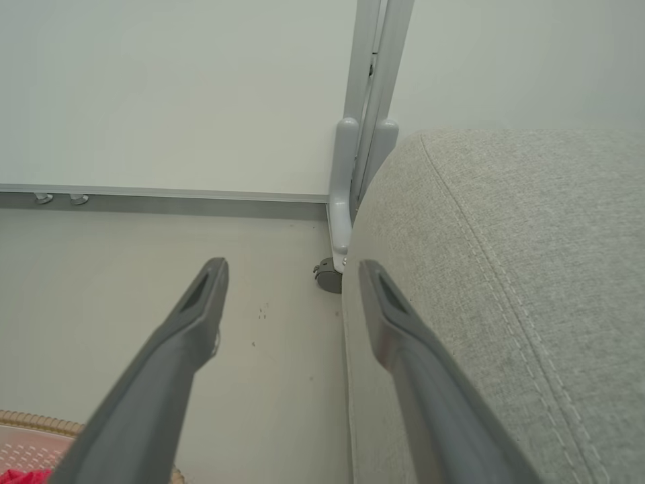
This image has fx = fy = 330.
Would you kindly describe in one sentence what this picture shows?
The picture shows two gripper fingers above a pale floor, with a fabric-covered piece of furniture on the right, white panels on a wheeled frame behind, and part of a woven-rimmed basket at the lower left.
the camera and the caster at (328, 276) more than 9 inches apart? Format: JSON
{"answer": true}
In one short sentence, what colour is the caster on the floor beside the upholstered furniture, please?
The caster is dark grey.
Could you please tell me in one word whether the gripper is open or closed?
Open.
